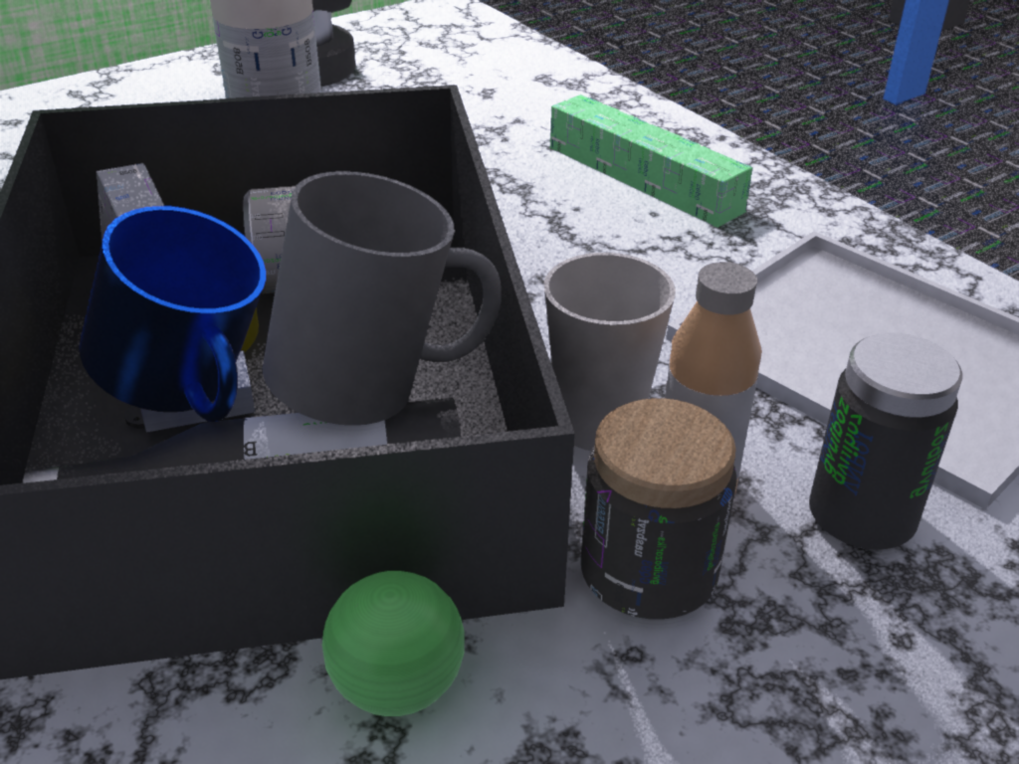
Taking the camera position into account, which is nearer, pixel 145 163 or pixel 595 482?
pixel 595 482

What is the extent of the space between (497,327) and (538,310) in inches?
4.54

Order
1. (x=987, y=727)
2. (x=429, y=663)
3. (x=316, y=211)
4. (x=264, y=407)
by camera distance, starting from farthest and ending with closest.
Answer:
(x=264, y=407)
(x=316, y=211)
(x=987, y=727)
(x=429, y=663)

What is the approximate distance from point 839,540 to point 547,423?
197 mm

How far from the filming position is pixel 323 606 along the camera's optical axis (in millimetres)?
545

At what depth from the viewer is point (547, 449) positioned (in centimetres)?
50.6

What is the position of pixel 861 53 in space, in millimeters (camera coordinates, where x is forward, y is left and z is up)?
(3254, -1040, 972)

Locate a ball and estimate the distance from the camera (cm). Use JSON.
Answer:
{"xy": [393, 643], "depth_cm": 48.4}

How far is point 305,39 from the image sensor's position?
84.1 cm

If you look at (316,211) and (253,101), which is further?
(253,101)

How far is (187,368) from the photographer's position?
0.605m

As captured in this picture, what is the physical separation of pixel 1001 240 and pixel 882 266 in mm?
1789

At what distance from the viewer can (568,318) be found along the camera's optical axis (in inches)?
24.03

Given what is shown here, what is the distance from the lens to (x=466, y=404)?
0.704m

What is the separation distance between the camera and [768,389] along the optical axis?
71.8 cm

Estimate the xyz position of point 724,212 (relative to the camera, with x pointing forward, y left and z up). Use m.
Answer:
(0.885, -0.173, 0.136)

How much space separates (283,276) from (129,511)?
14.1 cm

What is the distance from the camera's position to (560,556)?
55.3 centimetres
